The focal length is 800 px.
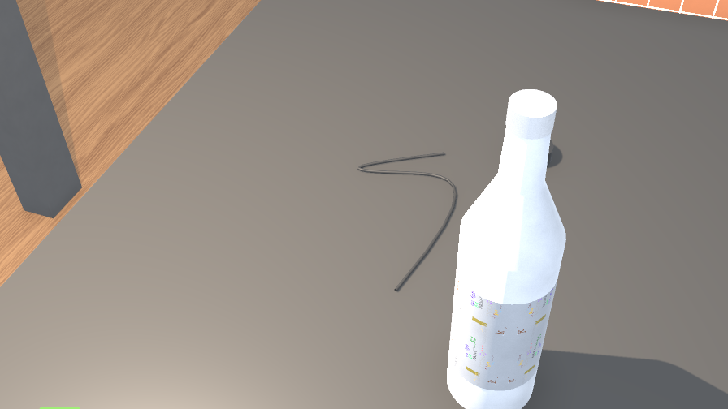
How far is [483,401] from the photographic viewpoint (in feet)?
2.186

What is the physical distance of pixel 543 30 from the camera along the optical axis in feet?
3.694

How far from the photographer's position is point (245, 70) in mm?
1068

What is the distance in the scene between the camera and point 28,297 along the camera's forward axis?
786 mm

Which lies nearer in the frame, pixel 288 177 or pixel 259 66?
pixel 288 177

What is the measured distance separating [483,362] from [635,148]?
1.387 ft

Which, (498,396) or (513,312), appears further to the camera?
(498,396)

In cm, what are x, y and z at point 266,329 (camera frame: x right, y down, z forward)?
(-9.2, 11.8, 75.2)

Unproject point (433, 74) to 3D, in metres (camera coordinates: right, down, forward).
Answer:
(0.091, -0.172, 1.053)

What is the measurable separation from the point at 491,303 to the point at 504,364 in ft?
0.238

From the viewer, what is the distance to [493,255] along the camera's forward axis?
553 mm

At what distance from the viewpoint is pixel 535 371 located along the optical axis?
26.00 inches

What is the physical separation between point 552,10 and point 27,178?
1507 mm

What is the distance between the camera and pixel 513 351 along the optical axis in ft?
2.022

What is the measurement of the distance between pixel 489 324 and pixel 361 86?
51.0 centimetres

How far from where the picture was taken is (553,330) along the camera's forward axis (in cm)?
74.5

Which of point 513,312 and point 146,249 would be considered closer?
point 513,312
